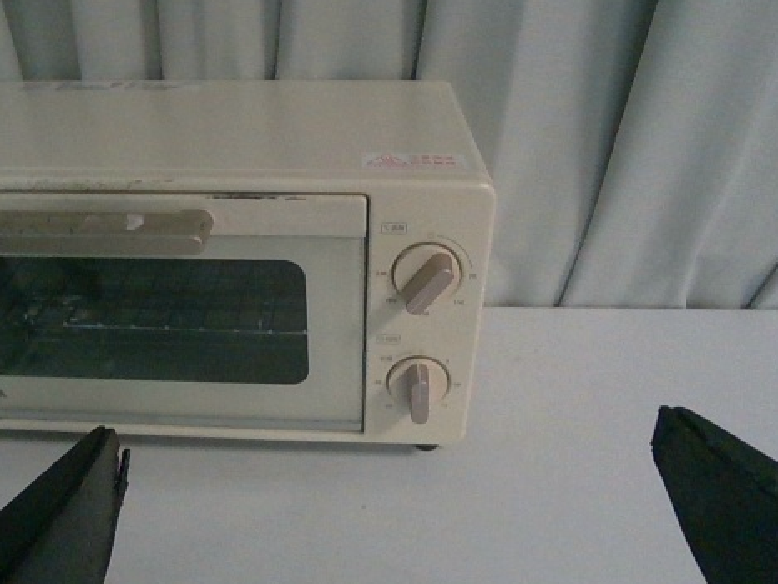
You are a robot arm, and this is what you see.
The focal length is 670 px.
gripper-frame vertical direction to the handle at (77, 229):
down
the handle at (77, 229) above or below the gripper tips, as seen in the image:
above
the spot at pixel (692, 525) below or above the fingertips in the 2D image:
below
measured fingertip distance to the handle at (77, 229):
10.4 in
